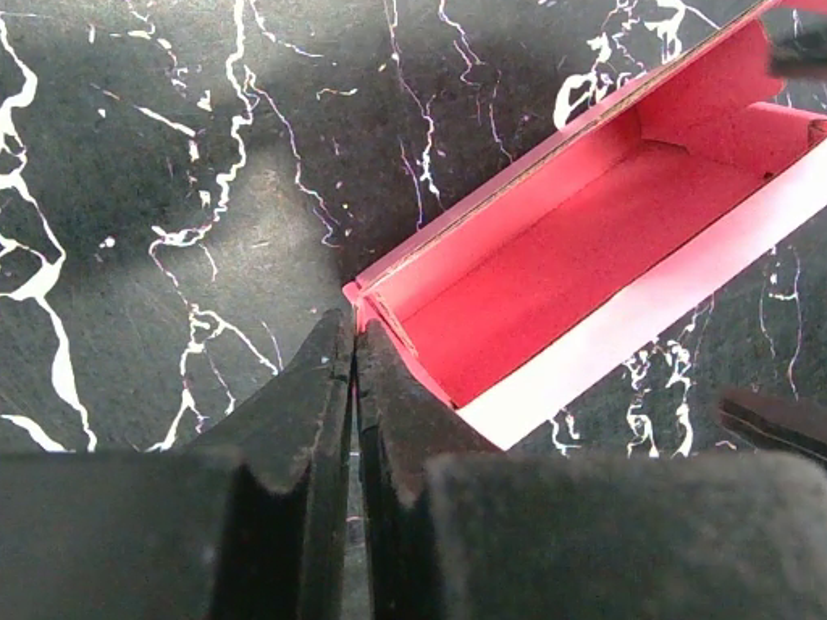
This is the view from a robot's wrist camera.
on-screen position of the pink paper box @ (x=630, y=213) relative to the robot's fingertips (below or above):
above
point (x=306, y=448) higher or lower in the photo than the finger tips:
lower
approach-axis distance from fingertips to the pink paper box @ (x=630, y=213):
5.9 centimetres
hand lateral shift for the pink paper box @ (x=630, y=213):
right 8.3 centimetres
